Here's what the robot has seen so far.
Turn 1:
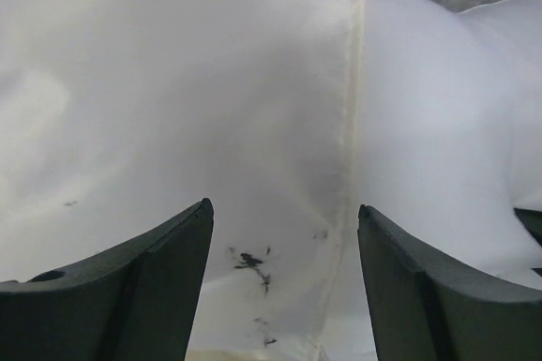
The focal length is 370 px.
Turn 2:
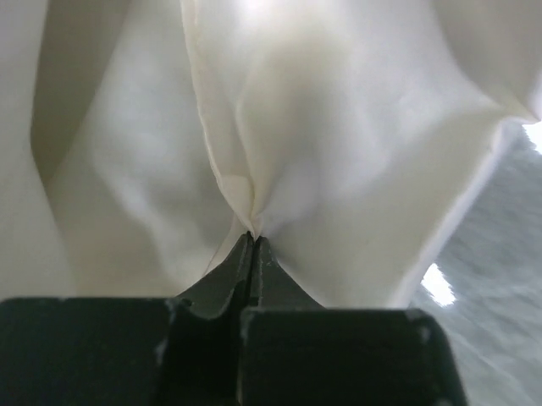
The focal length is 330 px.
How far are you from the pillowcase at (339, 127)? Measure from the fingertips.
6.1 cm.
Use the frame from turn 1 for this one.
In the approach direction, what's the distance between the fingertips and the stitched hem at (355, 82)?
5.9 cm.
